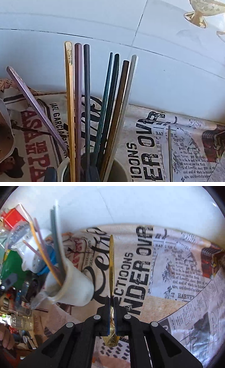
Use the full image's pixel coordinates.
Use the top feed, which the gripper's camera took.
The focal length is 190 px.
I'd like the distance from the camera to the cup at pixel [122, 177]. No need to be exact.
about 21 cm
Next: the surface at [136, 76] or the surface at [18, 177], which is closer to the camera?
the surface at [18, 177]
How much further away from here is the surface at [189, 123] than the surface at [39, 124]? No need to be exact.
about 7 cm
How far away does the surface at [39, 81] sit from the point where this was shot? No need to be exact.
about 34 cm
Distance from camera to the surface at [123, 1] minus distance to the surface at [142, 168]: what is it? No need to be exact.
about -6 cm
